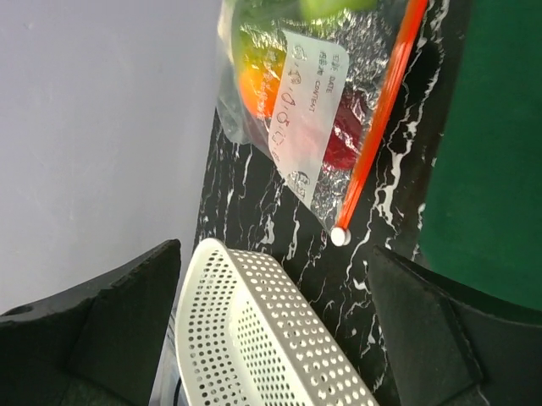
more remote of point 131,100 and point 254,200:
Point 131,100
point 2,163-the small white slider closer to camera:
The small white slider
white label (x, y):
309,101
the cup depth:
Cup not found
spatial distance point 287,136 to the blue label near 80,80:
Blue label not found
